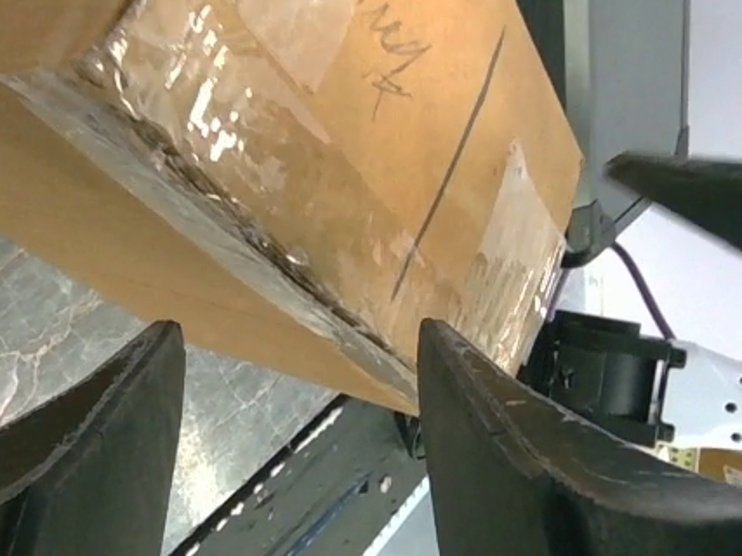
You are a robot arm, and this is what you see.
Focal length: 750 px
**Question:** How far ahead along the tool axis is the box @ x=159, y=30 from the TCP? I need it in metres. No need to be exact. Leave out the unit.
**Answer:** 0.02

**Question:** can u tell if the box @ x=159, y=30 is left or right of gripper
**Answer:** left

